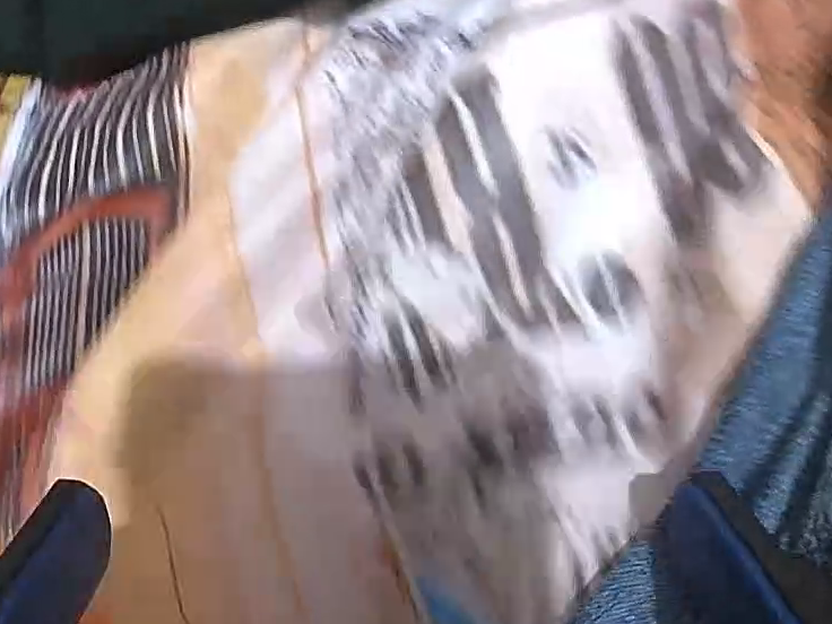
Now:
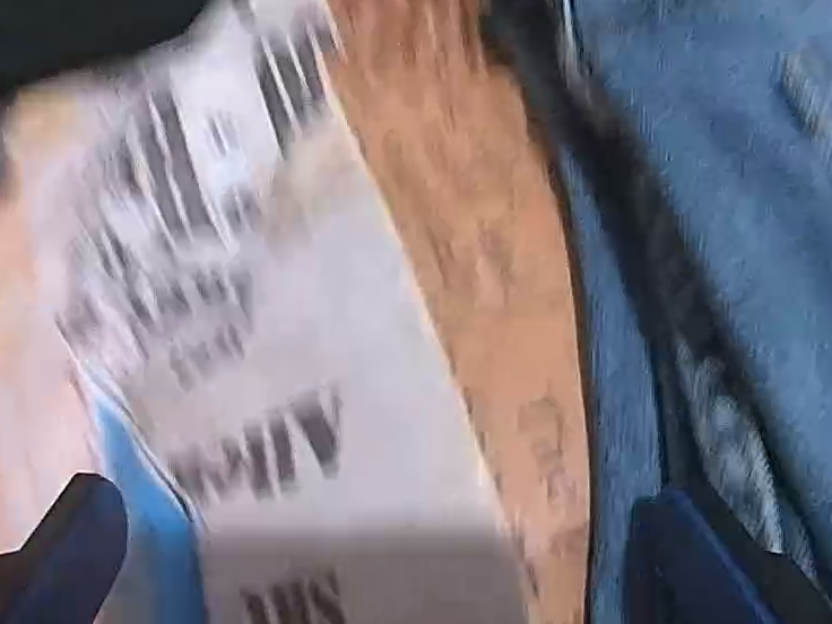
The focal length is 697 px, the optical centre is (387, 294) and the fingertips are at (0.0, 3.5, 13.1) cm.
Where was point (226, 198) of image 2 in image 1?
[585, 269]
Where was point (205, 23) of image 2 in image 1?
out of view
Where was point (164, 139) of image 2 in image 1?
[481, 157]
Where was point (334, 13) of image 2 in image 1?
out of view
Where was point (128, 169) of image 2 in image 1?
[424, 197]
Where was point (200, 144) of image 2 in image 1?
[535, 172]
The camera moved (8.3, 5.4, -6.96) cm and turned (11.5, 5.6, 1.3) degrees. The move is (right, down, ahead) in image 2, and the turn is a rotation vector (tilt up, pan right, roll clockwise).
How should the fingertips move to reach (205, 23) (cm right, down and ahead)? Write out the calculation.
Match in image 1: out of view, so can't triangulate
Estimated depth ≈ 23.8 cm
Right of the camera ≈ -6.7 cm
Down from the camera ≈ -10.0 cm
Offset = (right, down, depth) − fingertips = (-6.7, -10.0, 23.8) − (0.0, 3.5, 13.1) = (-6.7, -13.5, 10.7) cm
Between the fingers? no
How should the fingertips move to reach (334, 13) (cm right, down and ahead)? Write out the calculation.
Match in image 1: out of view, so can't triangulate
Estimated depth ≈ 22.2 cm
Right of the camera ≈ -1.8 cm
Down from the camera ≈ -9.5 cm
Offset = (right, down, depth) − fingertips = (-1.8, -9.5, 22.2) − (0.0, 3.5, 13.1) = (-1.8, -13.0, 9.1) cm
Between the fingers? no
